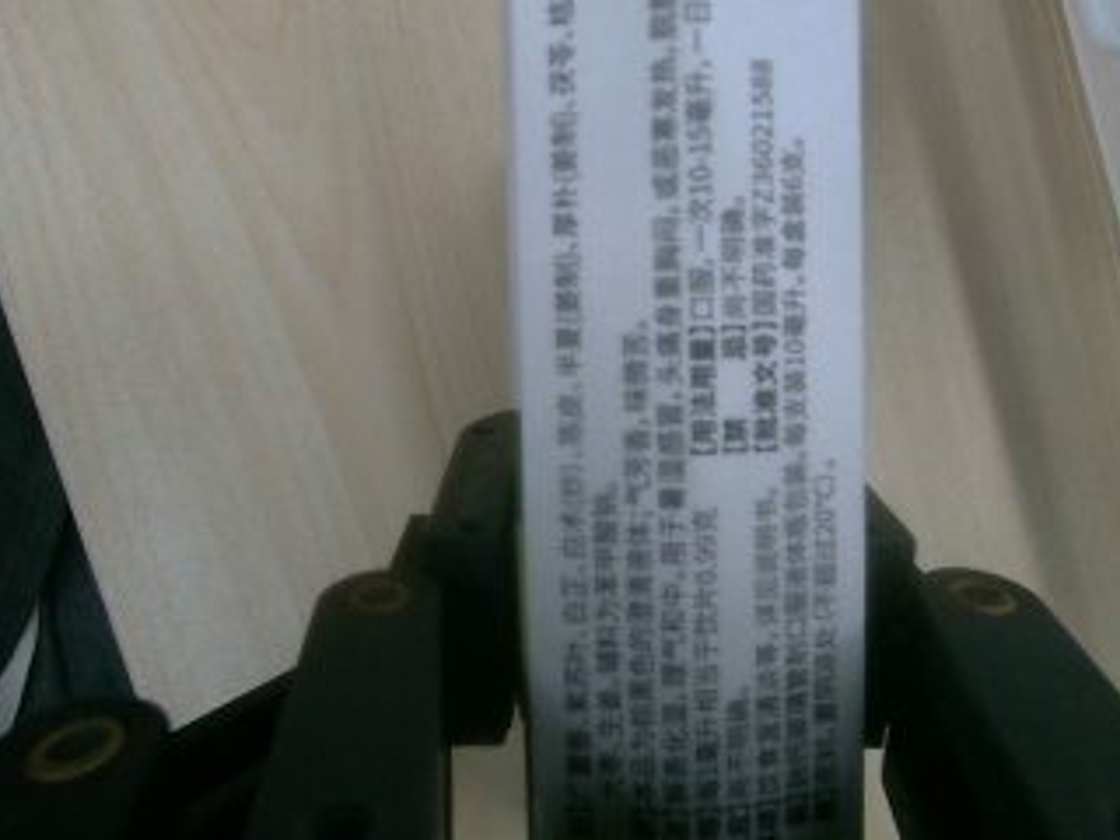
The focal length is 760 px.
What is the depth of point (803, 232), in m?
0.065
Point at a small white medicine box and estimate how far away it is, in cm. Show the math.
Location: (687, 348)
Opposite edges: (521, 422), (861, 417)
Size in the image = sqrt((861 - 521)^2 + (422 - 417)^2) = 340 px
True size: about 3.0 cm
Depth = focal length * true size / size in the image = 760 * 3.0 / 340 = 6.7 cm
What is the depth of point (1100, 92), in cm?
14.9
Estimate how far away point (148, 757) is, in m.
0.056
